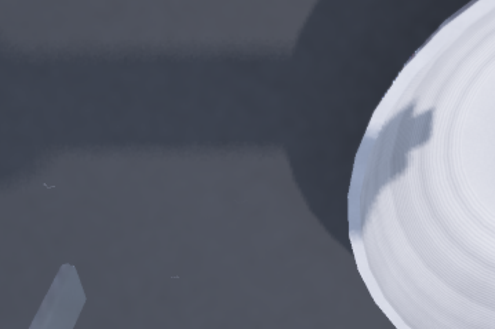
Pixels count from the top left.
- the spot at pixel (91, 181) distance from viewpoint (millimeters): 212
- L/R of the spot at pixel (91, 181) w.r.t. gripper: left
